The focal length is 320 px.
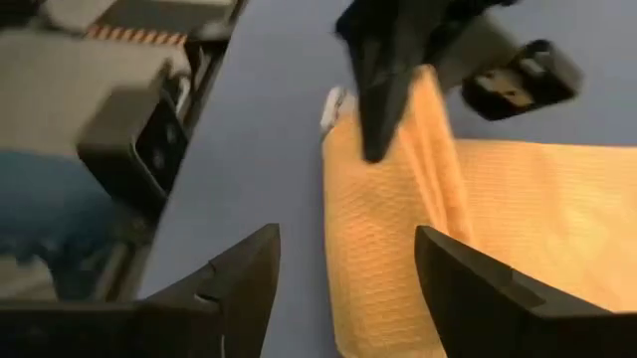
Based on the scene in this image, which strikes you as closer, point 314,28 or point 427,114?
point 427,114

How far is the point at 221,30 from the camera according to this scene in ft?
0.927

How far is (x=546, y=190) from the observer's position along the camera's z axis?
0.643 feet

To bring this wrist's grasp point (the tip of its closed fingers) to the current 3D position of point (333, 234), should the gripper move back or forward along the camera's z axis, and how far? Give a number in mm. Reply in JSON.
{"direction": "forward", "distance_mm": 37}

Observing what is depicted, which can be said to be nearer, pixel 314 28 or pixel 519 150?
pixel 519 150

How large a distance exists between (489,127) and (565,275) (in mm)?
108

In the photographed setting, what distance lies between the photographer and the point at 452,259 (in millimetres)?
81

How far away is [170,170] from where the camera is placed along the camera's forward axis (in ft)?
0.575

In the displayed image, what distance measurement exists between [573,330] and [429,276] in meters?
0.046

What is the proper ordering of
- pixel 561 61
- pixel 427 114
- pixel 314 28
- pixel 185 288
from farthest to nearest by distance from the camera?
pixel 314 28 > pixel 561 61 > pixel 427 114 > pixel 185 288

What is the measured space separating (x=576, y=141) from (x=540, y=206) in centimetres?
7.7

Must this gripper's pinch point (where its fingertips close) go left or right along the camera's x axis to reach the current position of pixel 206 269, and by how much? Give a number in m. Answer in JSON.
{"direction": "left", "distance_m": 0.035}

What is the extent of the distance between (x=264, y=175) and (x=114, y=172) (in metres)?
0.076

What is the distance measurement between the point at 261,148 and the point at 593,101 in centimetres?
26.4

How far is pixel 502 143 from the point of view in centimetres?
21.5

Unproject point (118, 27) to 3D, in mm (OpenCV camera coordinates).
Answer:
(-970, -741, 1545)

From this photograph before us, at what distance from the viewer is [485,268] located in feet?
0.242

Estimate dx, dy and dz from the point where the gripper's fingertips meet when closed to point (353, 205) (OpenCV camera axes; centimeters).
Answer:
(0.5, -0.7, 3.6)

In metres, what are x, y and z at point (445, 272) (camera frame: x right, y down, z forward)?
(0.033, 0.024, 0.084)

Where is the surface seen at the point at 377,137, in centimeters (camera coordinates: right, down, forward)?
(2.5, -1.8, 13.9)

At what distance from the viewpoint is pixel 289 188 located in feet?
0.620

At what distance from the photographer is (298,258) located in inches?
6.52

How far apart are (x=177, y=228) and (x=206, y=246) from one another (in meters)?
0.019

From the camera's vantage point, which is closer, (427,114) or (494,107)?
(427,114)

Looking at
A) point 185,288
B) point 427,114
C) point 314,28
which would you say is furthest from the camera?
point 314,28

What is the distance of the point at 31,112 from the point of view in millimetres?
1199

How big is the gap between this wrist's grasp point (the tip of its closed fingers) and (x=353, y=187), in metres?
0.041
